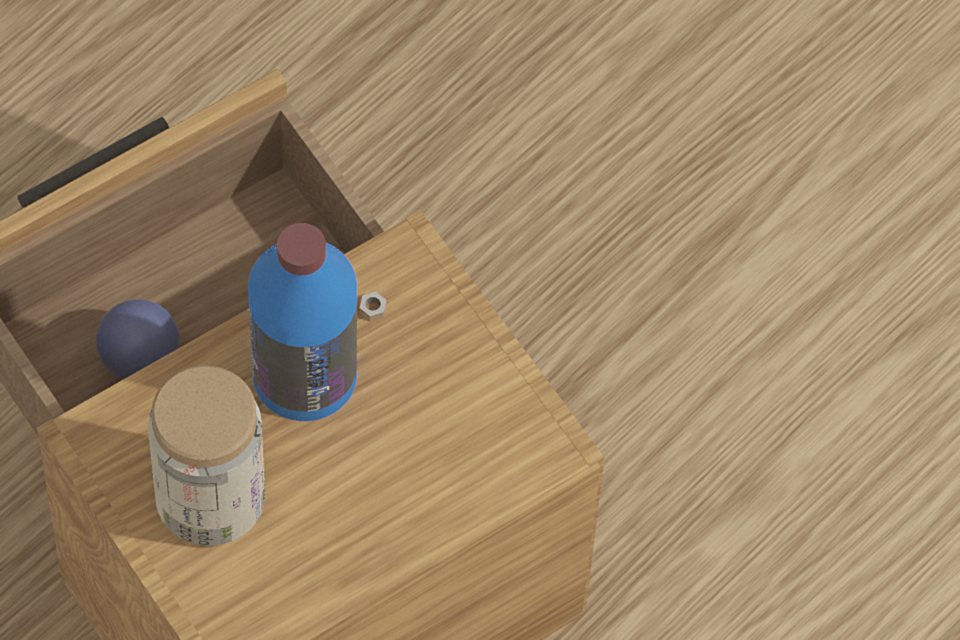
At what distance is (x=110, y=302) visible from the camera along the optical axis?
283.2 centimetres

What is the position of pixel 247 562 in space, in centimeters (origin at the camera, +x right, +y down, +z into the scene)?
(-14.9, 15.5, 262.1)

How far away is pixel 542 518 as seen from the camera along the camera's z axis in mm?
2673

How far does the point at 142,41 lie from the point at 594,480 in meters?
0.611

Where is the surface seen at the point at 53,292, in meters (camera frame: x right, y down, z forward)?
(-0.294, -0.019, 2.829)

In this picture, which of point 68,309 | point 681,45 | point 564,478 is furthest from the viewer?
point 681,45

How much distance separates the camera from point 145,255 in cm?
285.0

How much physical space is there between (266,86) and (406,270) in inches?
6.98

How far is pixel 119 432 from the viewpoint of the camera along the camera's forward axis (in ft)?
8.730

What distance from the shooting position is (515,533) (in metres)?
2.665

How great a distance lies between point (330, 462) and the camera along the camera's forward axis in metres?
2.655

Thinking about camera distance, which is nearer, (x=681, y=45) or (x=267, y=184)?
(x=267, y=184)

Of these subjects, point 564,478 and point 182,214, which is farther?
point 182,214

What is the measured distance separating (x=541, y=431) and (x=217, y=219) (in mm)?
329

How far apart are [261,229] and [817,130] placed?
18.04 inches

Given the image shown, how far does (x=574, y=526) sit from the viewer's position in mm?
2721

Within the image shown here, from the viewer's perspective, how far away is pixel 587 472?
2656 millimetres
